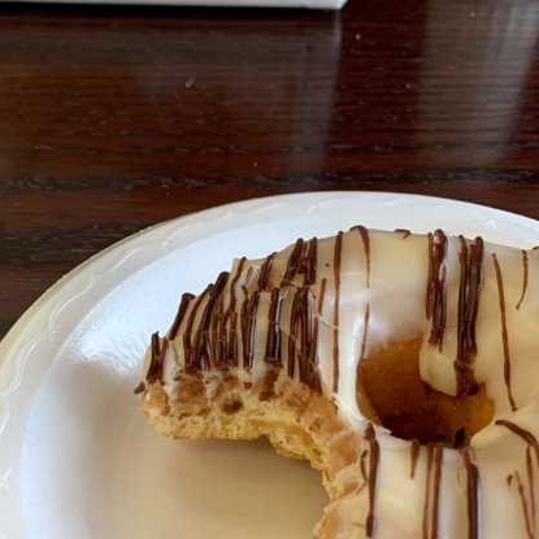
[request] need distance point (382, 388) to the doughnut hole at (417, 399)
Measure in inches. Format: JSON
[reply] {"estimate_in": 0.3}
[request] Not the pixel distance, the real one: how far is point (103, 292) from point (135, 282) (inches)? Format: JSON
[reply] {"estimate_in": 0.3}
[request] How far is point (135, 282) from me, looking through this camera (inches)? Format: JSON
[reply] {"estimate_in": 11.6}
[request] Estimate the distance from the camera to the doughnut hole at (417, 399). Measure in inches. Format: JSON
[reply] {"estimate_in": 10.4}
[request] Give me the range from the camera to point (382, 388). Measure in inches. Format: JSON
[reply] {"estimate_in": 10.4}
